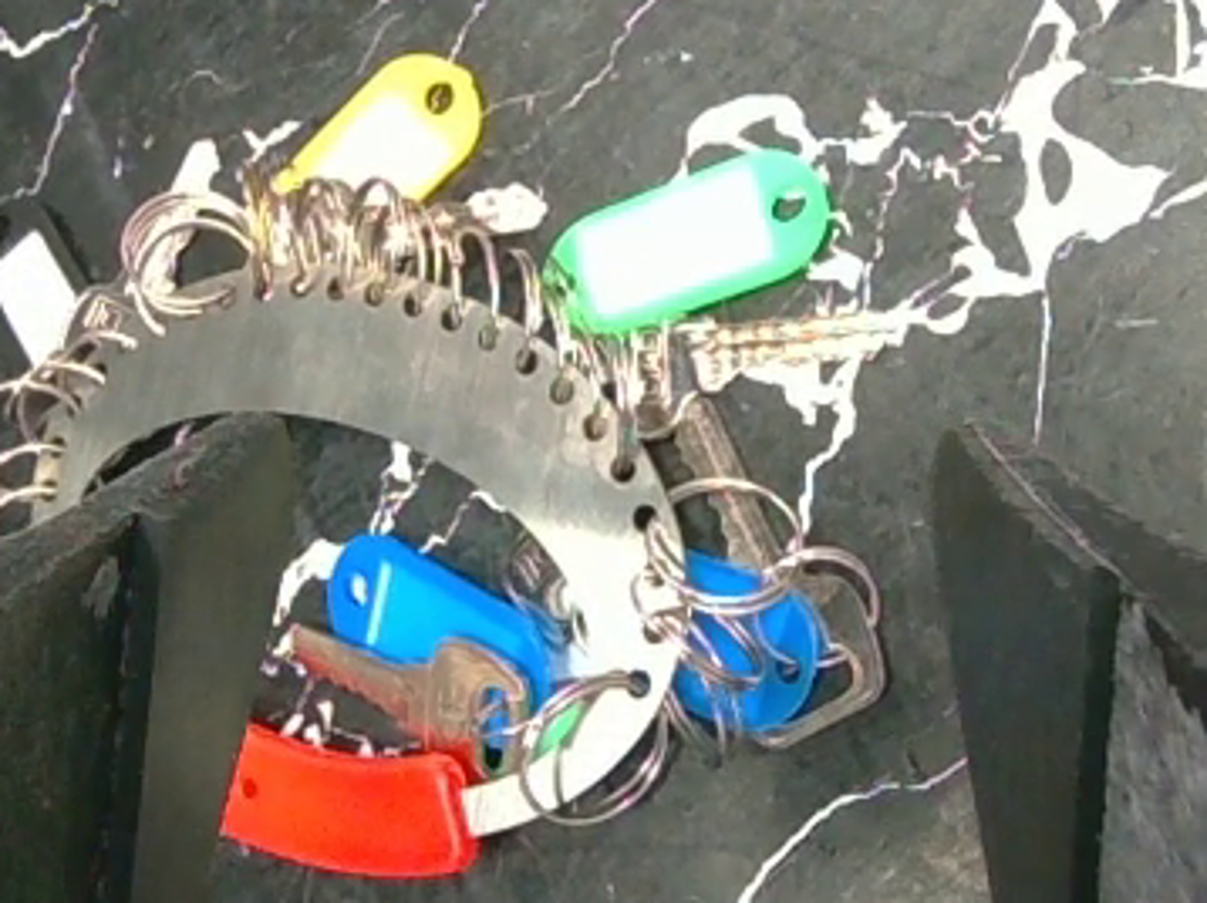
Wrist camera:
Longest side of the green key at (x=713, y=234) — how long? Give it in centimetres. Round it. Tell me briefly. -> From one end to the other, the green key at (x=713, y=234) is roughly 4 centimetres.
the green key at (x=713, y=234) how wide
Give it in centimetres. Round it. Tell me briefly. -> To fit around the green key at (x=713, y=234), the fingers should spread 2 centimetres.
